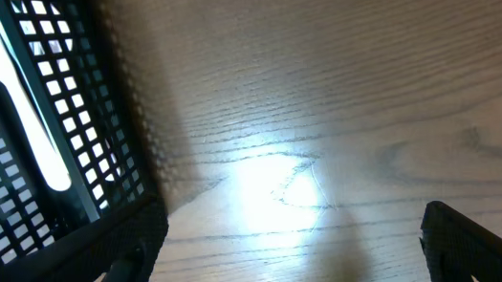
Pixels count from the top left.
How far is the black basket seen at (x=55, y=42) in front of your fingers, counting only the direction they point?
The black basket seen at (x=55, y=42): 12.3 cm.

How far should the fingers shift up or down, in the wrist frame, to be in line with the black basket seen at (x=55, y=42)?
Roughly 2.8 cm up.

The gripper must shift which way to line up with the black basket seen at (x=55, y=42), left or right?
Easy: left.

